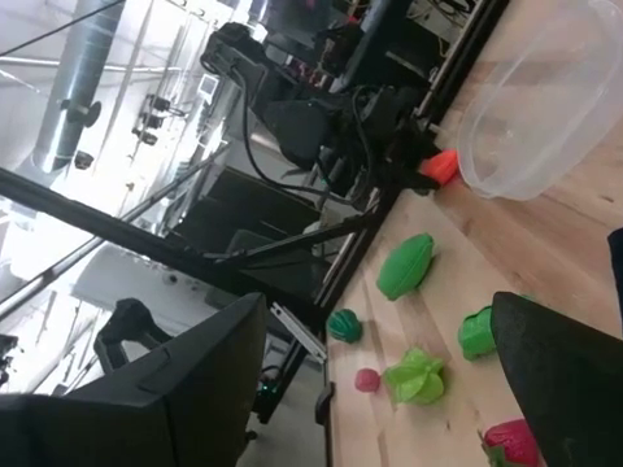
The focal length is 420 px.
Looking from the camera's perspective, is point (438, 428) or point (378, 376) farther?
point (378, 376)

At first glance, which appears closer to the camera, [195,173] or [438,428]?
[438,428]

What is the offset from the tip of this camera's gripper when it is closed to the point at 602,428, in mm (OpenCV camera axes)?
(29, 12, -44)

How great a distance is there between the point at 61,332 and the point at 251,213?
206.9cm

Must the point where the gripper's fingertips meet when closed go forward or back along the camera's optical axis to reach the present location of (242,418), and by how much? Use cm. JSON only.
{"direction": "back", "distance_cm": 1.8}

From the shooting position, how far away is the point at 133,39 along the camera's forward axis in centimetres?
415.0

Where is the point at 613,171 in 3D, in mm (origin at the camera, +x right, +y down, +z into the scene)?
(219, -45, 290)

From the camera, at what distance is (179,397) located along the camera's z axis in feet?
0.21

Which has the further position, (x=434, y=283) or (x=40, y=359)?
(x=40, y=359)

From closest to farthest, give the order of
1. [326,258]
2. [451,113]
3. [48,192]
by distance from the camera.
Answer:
[451,113] < [48,192] < [326,258]

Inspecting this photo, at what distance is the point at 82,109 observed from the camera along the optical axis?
3634 mm

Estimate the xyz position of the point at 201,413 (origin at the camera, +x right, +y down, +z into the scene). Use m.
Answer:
(-0.018, 0.030, 0.071)

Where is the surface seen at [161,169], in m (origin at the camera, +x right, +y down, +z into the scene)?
(-1.516, -0.653, 4.424)

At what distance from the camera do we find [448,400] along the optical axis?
1.174ft

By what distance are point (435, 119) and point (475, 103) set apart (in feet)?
0.56

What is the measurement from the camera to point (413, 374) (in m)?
0.36

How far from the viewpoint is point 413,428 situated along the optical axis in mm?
388

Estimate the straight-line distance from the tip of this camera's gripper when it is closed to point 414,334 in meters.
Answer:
0.39

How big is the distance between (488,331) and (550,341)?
25.5 centimetres

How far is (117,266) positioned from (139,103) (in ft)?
5.29

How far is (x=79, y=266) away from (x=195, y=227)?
1088mm

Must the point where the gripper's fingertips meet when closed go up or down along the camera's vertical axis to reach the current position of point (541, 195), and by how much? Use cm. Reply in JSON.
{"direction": "up", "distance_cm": 5.3}

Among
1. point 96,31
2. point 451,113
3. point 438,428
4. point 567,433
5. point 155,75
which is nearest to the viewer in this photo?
point 567,433

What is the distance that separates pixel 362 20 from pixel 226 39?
610 millimetres

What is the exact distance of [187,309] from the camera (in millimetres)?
4305

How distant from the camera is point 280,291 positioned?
32.46 inches

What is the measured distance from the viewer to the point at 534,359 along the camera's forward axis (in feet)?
0.28
